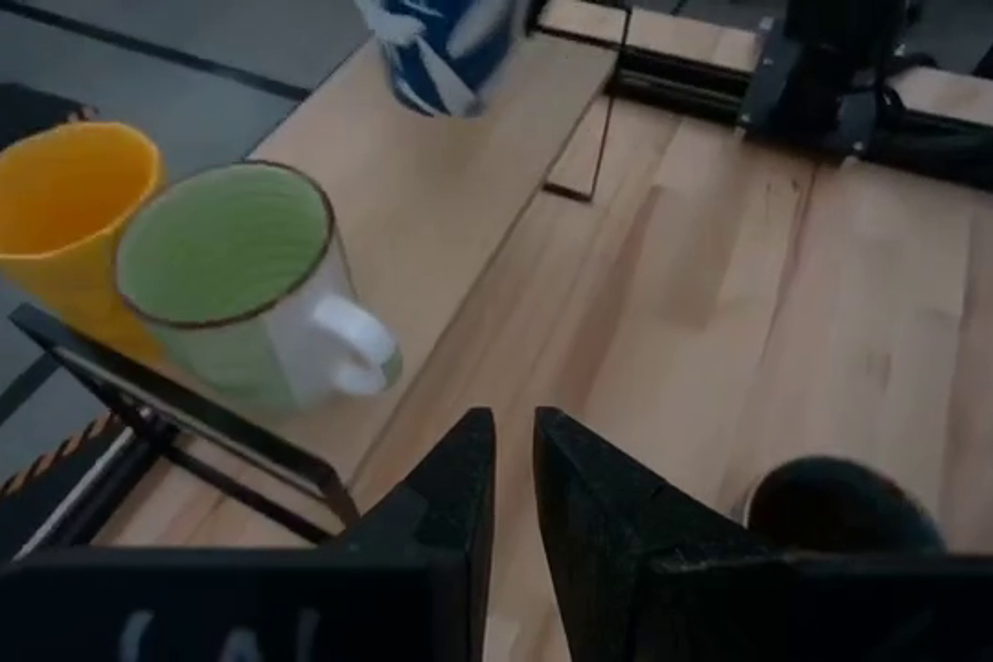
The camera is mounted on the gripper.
Guess the length of the green mug at (232, 269). 0.111 m.
How wide is the green mug at (232, 269), for grasping purposes? It measures about 0.075 m.
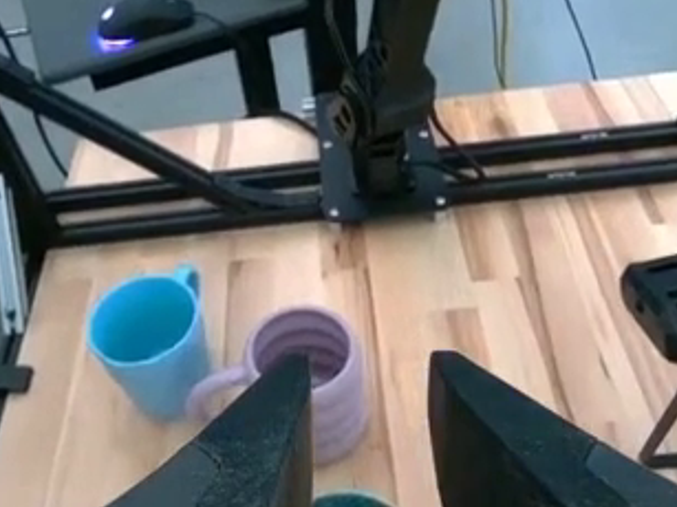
How wide is the blue mug at (146, 318), for grasping purposes? It measures about 0.088 m.
